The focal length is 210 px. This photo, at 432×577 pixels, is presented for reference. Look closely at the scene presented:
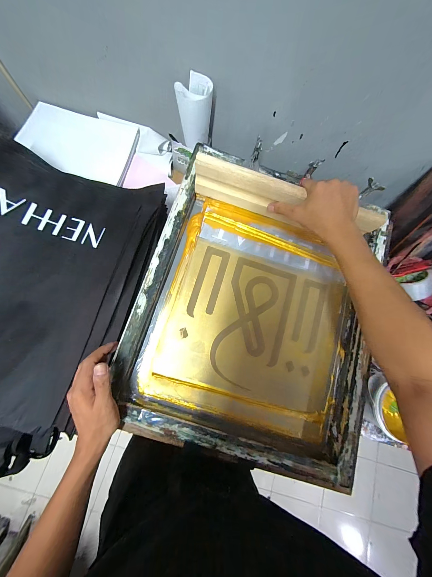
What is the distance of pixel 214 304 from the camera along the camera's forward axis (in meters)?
0.44

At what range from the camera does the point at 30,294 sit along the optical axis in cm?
48.0

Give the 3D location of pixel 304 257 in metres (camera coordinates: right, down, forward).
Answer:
(0.198, -0.069, 0.479)

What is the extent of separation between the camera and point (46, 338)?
1.518 feet

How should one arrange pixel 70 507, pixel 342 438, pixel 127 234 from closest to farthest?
1. pixel 70 507
2. pixel 342 438
3. pixel 127 234

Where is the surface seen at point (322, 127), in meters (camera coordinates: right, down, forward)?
(0.238, -0.360, 0.478)

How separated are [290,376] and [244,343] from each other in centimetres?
11.2

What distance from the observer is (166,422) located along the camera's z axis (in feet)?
1.17

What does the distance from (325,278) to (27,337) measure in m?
0.66

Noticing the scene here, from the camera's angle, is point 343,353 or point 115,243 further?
point 115,243

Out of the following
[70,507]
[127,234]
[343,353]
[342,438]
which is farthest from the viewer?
[127,234]

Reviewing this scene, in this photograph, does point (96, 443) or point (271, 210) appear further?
point (271, 210)

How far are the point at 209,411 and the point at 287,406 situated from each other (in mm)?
150

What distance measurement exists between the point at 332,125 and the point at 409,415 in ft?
1.81

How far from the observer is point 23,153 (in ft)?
1.68

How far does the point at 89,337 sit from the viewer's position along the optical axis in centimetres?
45.6

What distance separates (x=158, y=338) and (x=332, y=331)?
0.36 metres

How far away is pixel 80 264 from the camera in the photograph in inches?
19.92

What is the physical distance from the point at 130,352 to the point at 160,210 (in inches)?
12.40

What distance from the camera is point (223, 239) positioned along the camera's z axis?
46.7 cm

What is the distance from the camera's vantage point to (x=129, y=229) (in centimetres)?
50.0

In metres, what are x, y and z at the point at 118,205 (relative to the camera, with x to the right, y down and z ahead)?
(-0.243, -0.206, 0.528)

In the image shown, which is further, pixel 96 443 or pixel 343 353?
pixel 343 353
